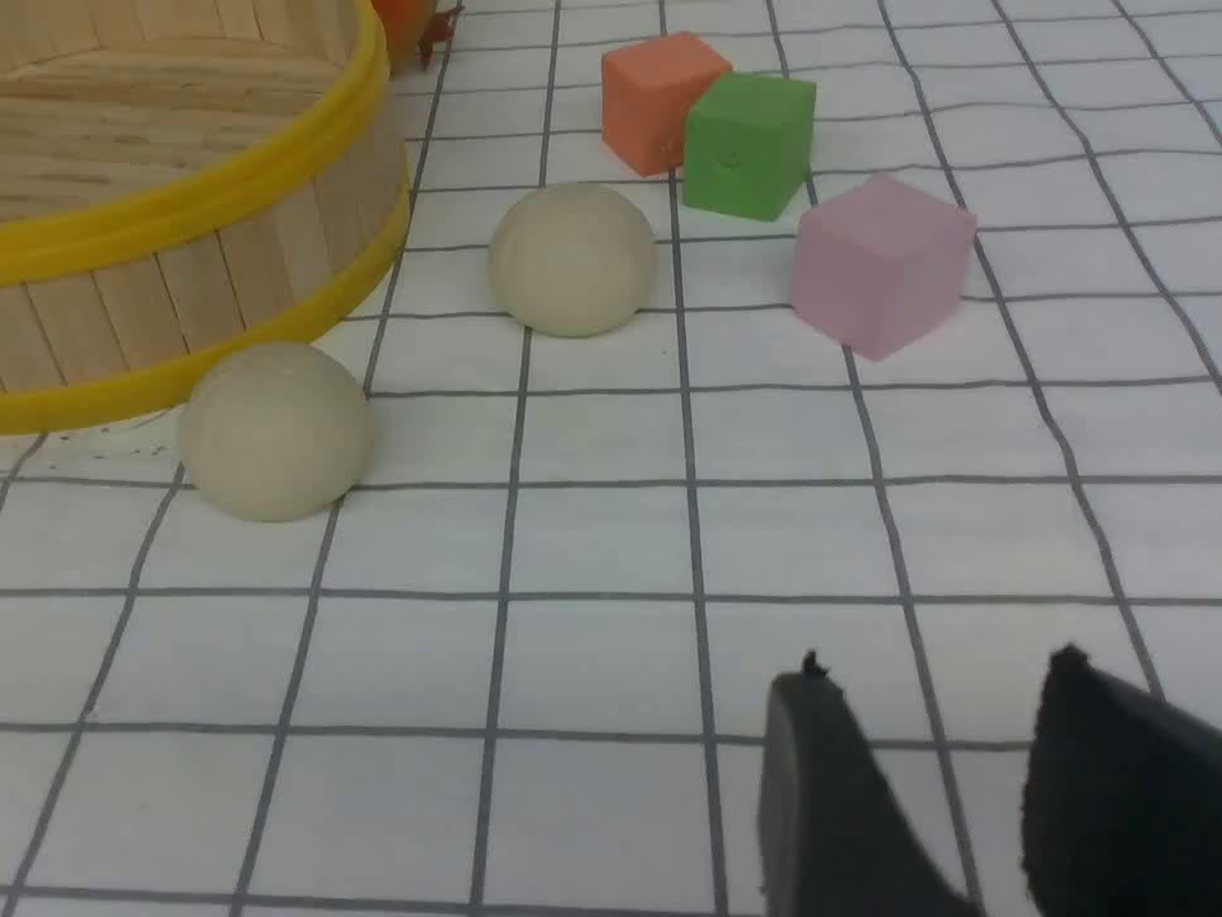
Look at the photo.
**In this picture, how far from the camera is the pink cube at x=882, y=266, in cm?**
31.8 centimetres from the camera.

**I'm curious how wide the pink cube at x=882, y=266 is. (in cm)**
That'd be about 5.1 centimetres.

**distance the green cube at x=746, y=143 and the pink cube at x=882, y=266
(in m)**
Around 0.084 metres.

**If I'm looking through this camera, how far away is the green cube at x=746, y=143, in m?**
Close to 0.380 metres.

